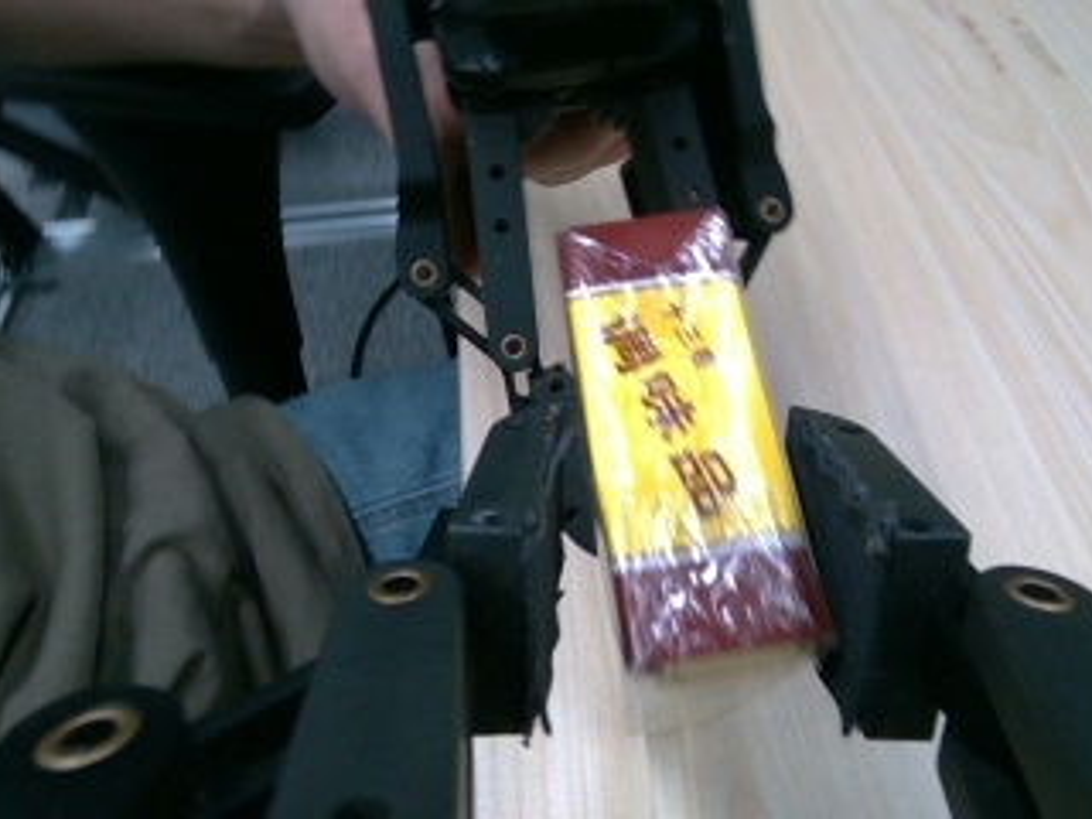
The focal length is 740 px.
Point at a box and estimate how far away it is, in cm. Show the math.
Position in the image: (687, 445)
Edge pixels: (649, 218), (729, 654)
Apparent span = √((729 - 649)² + (654 - 218)²) = 443 px
Physical span ≈ 5.8 cm
Depth = focal length × physical span / apparent span = 740 × 5.8 / 443 = 9.7 cm
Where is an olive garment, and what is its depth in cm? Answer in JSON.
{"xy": [83, 547], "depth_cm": 24.8}
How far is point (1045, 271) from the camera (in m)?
0.284
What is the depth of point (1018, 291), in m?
0.279
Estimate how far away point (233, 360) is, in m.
0.471
